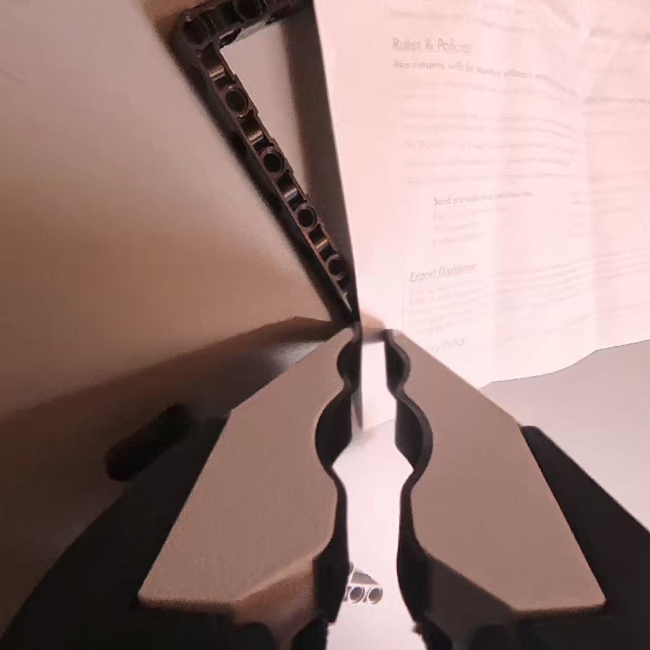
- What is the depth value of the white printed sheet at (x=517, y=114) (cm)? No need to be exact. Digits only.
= 18
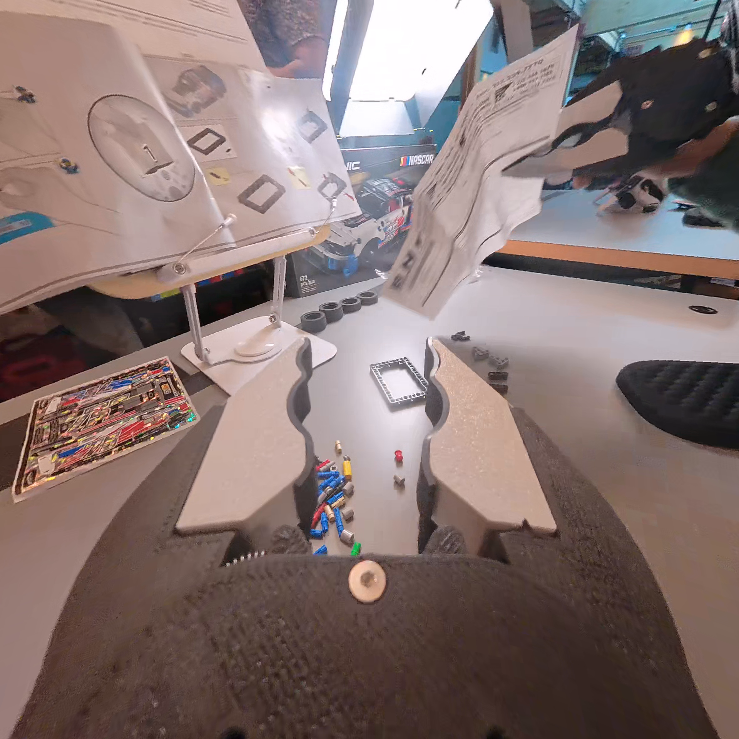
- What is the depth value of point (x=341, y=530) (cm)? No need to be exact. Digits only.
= 24
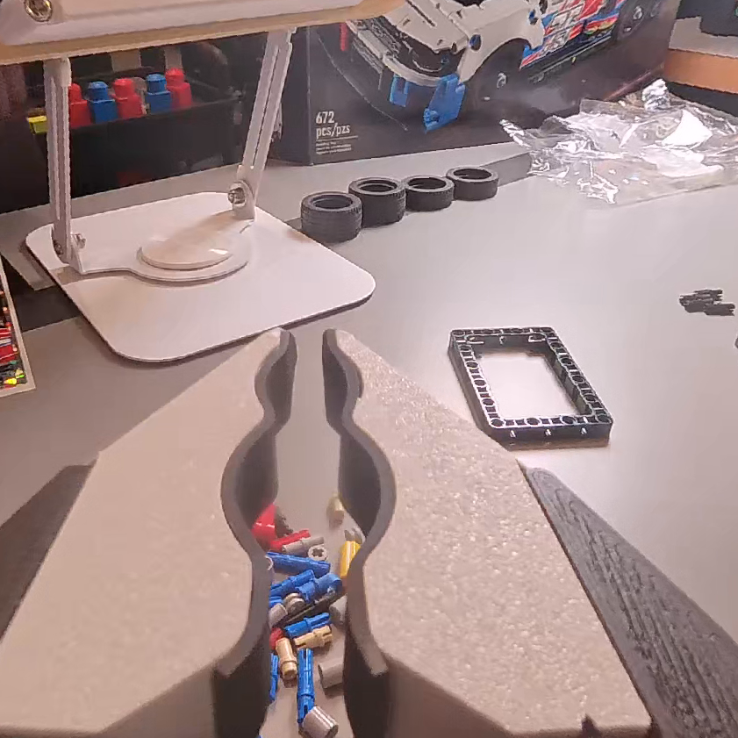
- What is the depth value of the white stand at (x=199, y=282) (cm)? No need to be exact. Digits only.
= 44
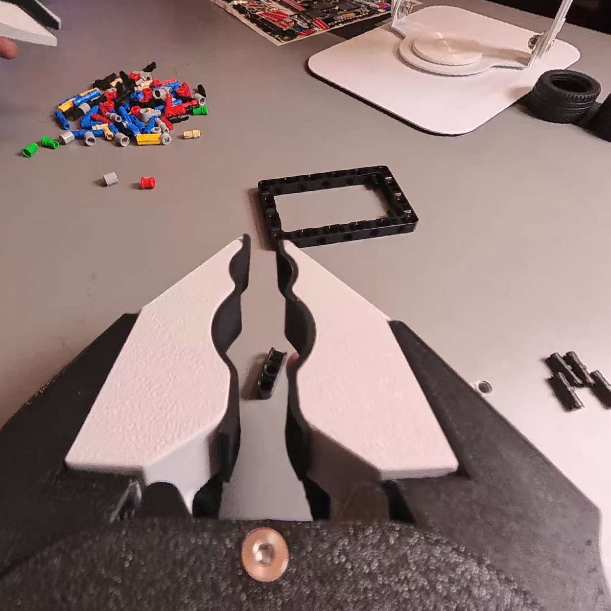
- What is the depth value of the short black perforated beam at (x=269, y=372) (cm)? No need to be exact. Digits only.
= 18
